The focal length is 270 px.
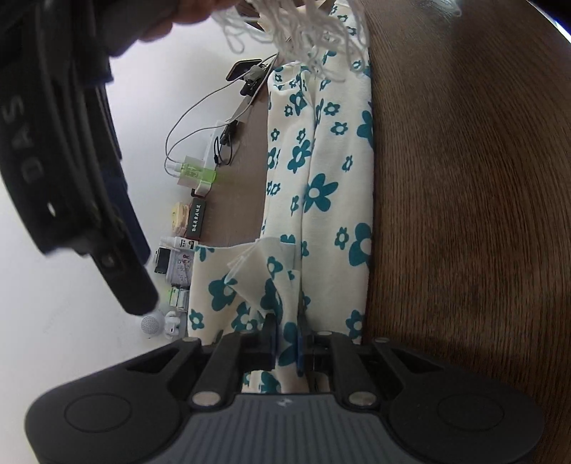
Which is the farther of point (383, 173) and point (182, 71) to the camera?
point (182, 71)

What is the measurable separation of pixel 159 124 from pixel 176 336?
2.052ft

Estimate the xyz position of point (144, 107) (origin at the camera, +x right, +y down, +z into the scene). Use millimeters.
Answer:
(-444, -475, 653)

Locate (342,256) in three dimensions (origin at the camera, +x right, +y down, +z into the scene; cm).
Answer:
(3.2, -0.1, 14.6)

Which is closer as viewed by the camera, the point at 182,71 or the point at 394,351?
the point at 394,351

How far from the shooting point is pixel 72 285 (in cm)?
52.9

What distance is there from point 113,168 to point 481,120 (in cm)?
18.6

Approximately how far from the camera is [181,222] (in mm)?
638

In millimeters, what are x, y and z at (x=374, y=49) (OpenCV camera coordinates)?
(73, -171, 159)

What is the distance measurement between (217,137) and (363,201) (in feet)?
2.055

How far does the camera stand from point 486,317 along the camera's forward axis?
78 millimetres

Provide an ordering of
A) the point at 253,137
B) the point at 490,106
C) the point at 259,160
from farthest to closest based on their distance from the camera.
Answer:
the point at 253,137 > the point at 259,160 > the point at 490,106

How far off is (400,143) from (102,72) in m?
0.168

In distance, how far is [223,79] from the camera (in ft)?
2.611

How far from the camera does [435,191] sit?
108mm

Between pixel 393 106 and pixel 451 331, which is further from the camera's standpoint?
pixel 393 106

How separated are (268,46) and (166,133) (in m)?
0.670

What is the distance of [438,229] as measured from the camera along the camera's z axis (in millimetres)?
105

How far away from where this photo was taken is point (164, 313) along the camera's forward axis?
2.082 ft

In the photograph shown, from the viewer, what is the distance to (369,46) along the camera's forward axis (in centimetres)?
16.4

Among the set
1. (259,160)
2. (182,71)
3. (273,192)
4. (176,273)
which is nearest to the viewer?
(273,192)

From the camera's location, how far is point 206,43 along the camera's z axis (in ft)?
2.512

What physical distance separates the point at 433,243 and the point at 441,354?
1.92 inches
